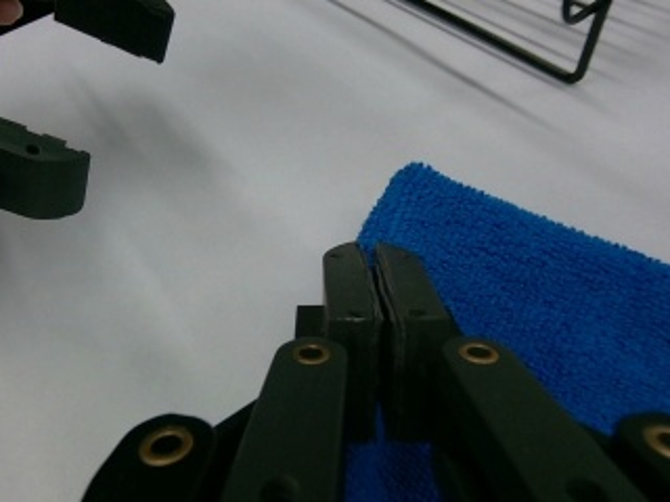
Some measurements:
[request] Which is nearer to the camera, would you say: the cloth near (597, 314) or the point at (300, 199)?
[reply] cloth near (597, 314)
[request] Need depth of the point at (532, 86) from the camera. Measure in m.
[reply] 0.194
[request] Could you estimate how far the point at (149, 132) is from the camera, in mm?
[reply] 212
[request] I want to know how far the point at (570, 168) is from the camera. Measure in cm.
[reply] 16.7
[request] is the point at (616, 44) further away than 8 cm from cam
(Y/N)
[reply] Y.
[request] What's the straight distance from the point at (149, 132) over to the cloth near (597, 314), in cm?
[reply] 19.5
